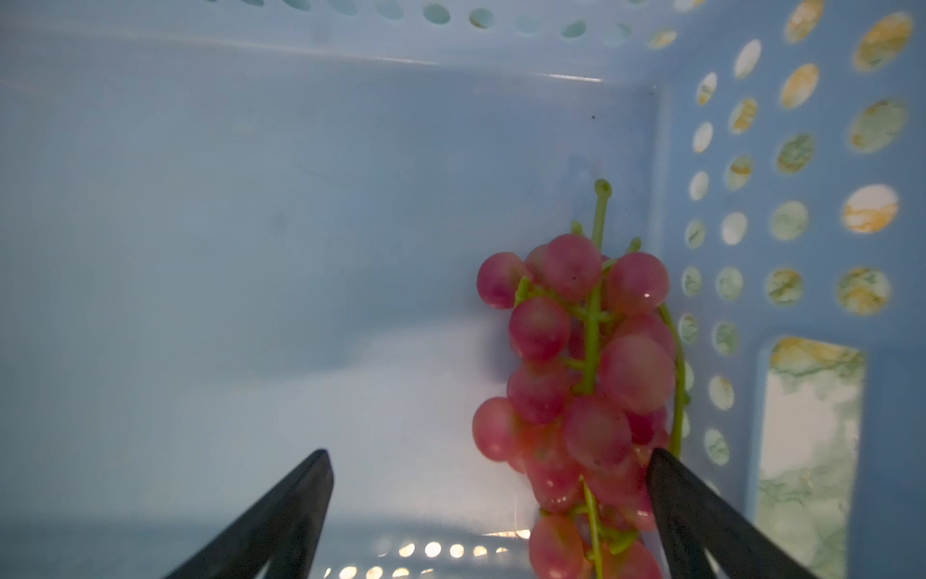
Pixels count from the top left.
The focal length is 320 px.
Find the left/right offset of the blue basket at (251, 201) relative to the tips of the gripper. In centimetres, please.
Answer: left 8.9
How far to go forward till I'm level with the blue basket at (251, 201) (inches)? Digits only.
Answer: 2.3
